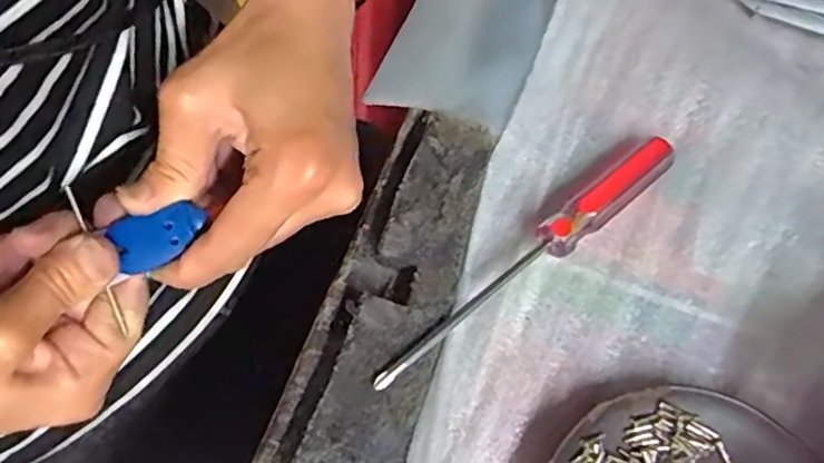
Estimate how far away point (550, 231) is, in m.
0.28
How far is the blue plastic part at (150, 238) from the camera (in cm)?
25.4
